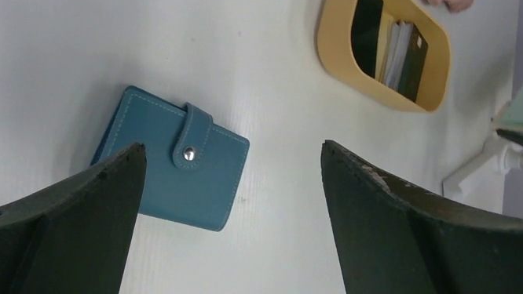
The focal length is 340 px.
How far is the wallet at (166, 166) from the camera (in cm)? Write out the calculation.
Real span ≈ 7.8 cm
Edges: (152, 216), (186, 103)
Span in the image = √((186 - 152)² + (216 - 103)²) = 118 px
Depth = focal length × real span / span in the image = 340 × 7.8 / 118 = 22.5 cm
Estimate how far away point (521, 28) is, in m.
0.645
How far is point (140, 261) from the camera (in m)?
0.238
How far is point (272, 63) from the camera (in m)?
0.298
